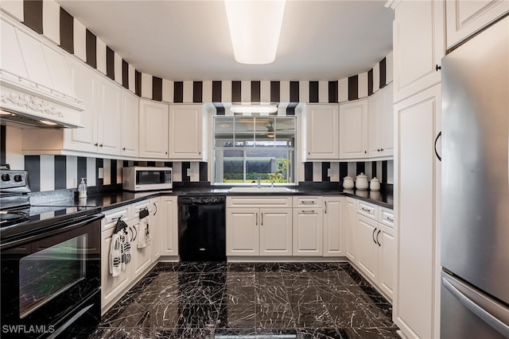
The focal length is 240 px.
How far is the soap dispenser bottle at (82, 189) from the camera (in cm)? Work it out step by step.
Edge pixels: (82, 177), (82, 198)
Real span ~ 20.1 cm
Span in pixels = 198 - 177 = 21 px
Distance from the camera = focal length * real span / span in pixels = 240 * 20.1 / 21 = 229.7 cm
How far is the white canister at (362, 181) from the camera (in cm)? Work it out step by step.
Edge pixels: (362, 172), (362, 190)
Real span ~ 25.1 cm
Span in pixels = 190 - 172 = 18 px
Distance from the camera = focal length * real span / span in pixels = 240 * 25.1 / 18 = 334.7 cm
